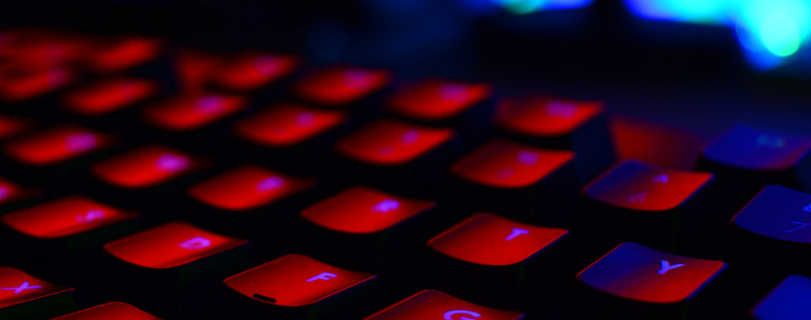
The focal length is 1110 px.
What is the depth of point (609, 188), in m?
0.142
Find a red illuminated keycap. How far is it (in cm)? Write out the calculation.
Position in the image: (649, 275)
Opposite edges: (579, 273), (725, 267)
Size in the image = sqrt((725 - 579)**2 + (273 - 267)**2) = 146 px
Real size ~ 1.6 cm
Depth = focal length * real size / size in the image = 1110 * 1.6 / 146 = 12.2 cm
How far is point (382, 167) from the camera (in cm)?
15.7
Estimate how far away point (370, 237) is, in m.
0.138
